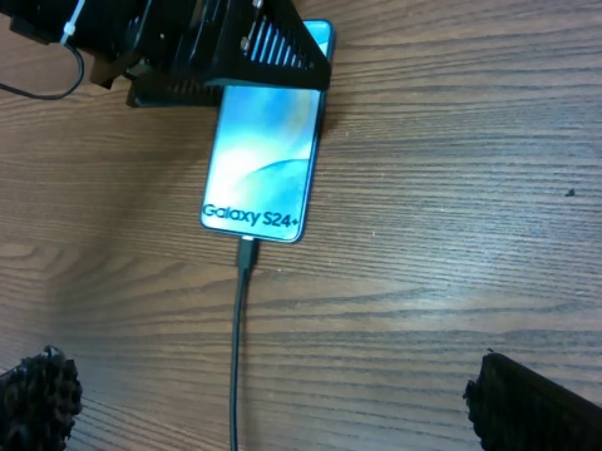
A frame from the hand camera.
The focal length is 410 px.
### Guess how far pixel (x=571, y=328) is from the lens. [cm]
21.4 centimeters

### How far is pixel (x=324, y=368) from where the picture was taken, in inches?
10.2 inches

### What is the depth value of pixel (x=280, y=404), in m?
0.268 meters

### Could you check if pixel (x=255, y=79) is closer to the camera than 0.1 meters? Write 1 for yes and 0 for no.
0

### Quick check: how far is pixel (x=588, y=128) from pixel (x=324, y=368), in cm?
20.4 centimeters

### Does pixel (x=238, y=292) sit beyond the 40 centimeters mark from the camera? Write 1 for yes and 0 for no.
0

